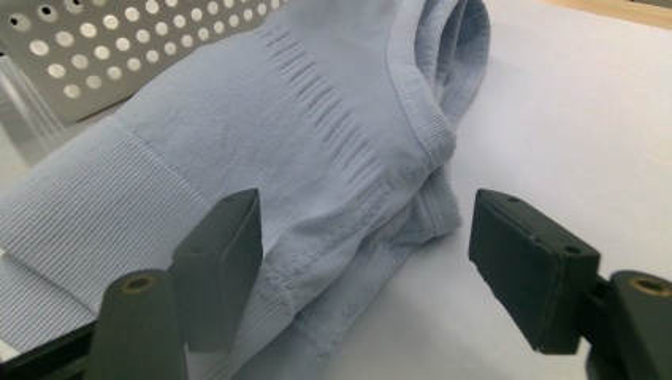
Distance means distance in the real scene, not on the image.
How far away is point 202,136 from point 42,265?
2.67 inches

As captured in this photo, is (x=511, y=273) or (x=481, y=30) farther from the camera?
(x=481, y=30)

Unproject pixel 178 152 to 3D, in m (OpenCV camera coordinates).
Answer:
(-0.057, -0.013, 0.125)

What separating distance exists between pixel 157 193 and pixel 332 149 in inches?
2.55

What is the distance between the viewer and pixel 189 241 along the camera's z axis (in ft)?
0.221

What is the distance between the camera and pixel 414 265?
0.158 m

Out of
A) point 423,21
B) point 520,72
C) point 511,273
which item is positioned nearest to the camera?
point 511,273

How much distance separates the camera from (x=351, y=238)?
12.1 centimetres

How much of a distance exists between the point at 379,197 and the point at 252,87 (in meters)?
0.064

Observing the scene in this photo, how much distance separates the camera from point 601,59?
252 mm

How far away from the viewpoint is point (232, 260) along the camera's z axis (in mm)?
69

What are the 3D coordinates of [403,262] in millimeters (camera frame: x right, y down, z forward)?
(31, 33, 157)

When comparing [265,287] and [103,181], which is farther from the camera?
[103,181]

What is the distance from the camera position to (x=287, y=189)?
12.6 cm

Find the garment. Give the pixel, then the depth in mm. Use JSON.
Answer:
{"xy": [317, 149], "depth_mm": 128}

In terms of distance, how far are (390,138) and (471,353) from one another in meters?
0.088

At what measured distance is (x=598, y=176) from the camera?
18.1 cm

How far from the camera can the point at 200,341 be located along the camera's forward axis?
2.60 inches
